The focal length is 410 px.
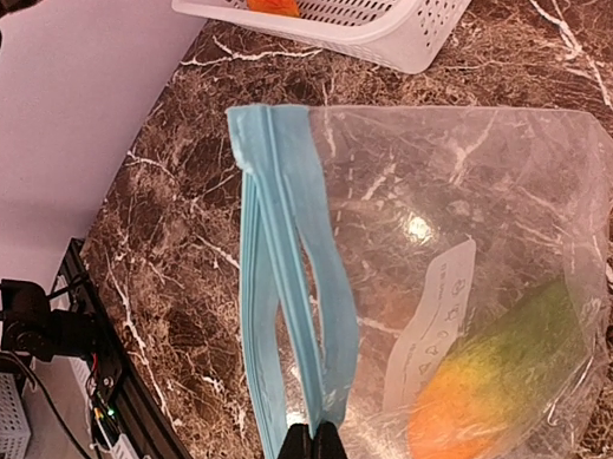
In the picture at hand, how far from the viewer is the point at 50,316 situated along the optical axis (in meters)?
0.44

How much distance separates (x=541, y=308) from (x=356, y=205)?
0.14 meters

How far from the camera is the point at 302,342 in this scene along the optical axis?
9.2 centimetres

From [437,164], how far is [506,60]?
0.349ft

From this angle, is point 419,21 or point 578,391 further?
point 419,21

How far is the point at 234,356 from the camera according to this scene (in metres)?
0.35

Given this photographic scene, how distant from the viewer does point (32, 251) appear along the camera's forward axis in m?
0.60

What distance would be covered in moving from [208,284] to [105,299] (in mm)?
221

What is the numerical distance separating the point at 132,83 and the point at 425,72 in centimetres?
46.2

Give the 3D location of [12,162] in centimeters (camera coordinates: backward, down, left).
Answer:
(-50.7, -10.5, 45.5)

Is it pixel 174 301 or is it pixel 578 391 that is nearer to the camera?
pixel 578 391

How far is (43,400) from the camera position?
1.910 ft

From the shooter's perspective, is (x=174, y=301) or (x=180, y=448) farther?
(x=174, y=301)

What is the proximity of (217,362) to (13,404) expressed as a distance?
0.60 metres

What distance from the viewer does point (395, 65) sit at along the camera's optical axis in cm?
30.2

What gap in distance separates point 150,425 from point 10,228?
0.42 meters

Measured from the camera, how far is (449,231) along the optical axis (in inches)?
10.56

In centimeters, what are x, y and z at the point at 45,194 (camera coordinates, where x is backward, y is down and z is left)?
(-56.9, -5.9, 42.8)

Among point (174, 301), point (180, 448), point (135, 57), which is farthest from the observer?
point (135, 57)

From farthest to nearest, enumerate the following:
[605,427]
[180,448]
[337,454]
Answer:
[180,448], [605,427], [337,454]

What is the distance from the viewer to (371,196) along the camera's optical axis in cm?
28.7

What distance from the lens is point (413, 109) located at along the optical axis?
0.965ft

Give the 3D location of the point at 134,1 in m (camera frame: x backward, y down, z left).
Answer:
(-0.508, -0.344, 0.261)
